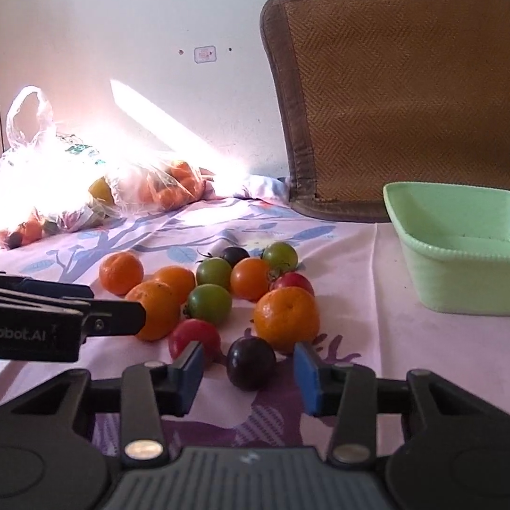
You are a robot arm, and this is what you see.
Relative to the red fruit @ (x=290, y=277), is the brown woven cushion @ (x=419, y=73) on the left or the right in the image?
Answer: Right.
In image coordinates, is the dark tomato @ (x=251, y=358) located right or left of the brown woven cushion @ (x=419, y=73)?
Answer: Left.
Hey, can you tell me if the dark tomato @ (x=251, y=358) is wider than 5 centimeters?
Answer: No.
To head to the dark tomato @ (x=251, y=358), should the brown woven cushion @ (x=419, y=73) move down or up in the image?
Answer: Down.
Compared with the dark tomato @ (x=251, y=358), is the brown woven cushion @ (x=419, y=73) closer to the camera or farther from it?
Answer: Farther.
In this photo, which way must the red fruit @ (x=290, y=277) travel vertically to reach the dark tomato @ (x=251, y=358): up or down?
Answer: Down.
To end up at the red fruit @ (x=290, y=277), does the brown woven cushion @ (x=419, y=73) have to move farther from the camera or closer to it?
Answer: Closer.
